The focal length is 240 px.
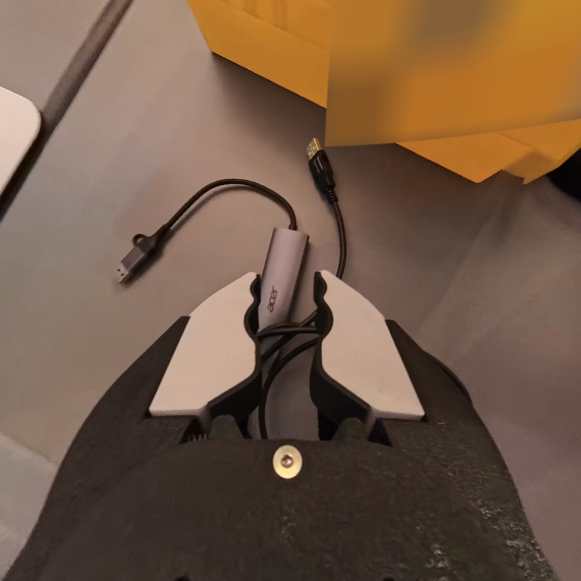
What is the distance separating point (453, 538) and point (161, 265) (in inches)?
8.75

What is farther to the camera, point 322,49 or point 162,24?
point 162,24

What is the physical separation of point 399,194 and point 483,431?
18.8cm

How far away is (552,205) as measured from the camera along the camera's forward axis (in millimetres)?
194

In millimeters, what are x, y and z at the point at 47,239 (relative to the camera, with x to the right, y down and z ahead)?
(-211, -45, 212)

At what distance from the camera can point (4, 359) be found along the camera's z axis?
0.665 ft

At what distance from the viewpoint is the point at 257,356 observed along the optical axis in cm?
7.7

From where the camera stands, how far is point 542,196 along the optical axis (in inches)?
7.70

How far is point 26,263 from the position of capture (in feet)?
0.69

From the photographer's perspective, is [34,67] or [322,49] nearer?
[322,49]

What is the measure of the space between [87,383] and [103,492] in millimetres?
201

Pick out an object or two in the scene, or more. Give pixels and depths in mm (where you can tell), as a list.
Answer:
- yellow bin (283, 47): 177 mm
- grey USB hub (284, 267): 184 mm
- connector (132, 260): 198 mm
- black cable (283, 330)

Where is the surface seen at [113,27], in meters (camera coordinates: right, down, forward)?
(-0.168, -0.250, 0.231)

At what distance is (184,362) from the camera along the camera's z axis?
7.5 centimetres

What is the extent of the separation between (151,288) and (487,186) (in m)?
0.29

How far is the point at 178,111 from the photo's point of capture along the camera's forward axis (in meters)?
0.22

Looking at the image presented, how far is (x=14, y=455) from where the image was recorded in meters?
0.18

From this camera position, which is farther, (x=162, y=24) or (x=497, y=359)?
(x=162, y=24)
